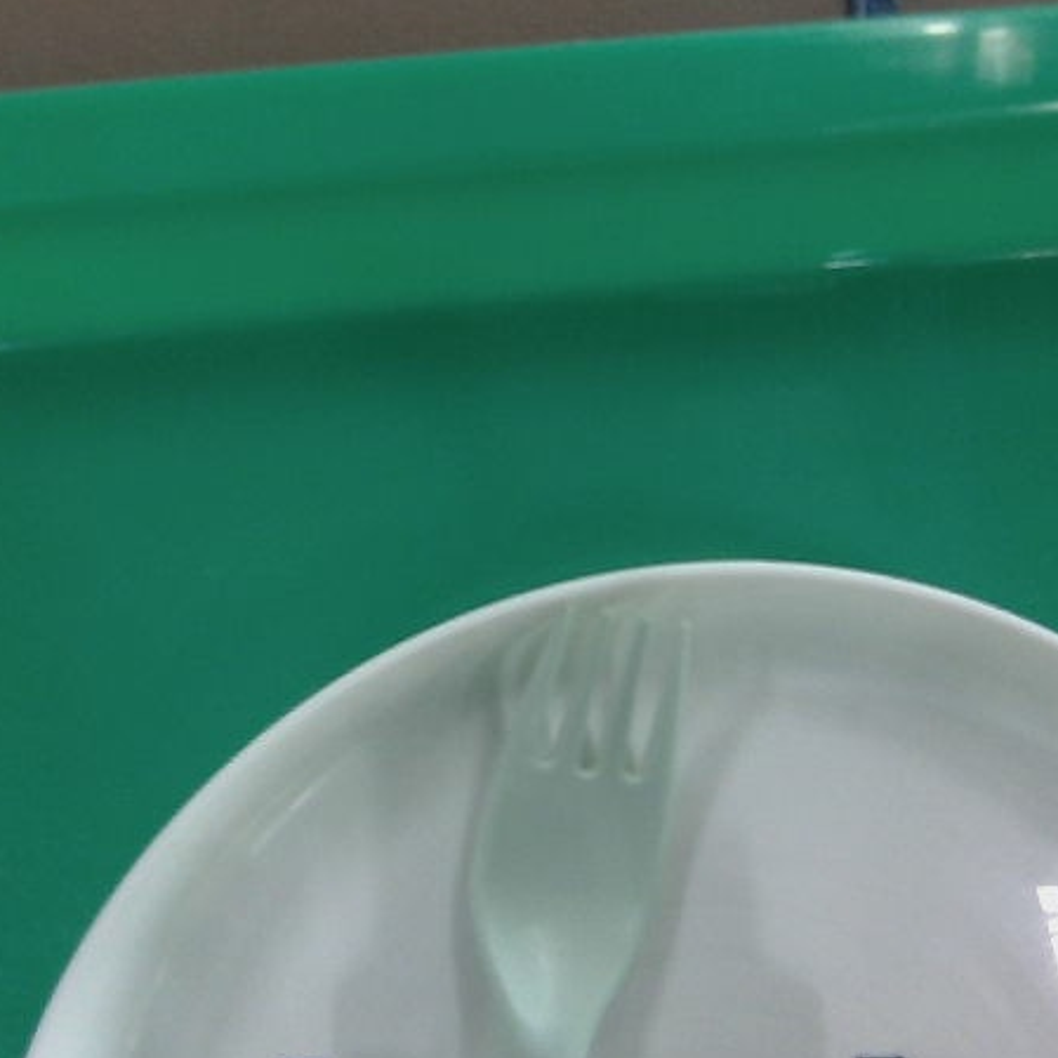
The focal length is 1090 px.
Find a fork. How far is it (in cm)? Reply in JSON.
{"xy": [566, 863], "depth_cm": 15.1}
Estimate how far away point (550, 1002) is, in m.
0.150
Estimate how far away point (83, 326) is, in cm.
15.9
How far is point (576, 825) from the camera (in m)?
0.151
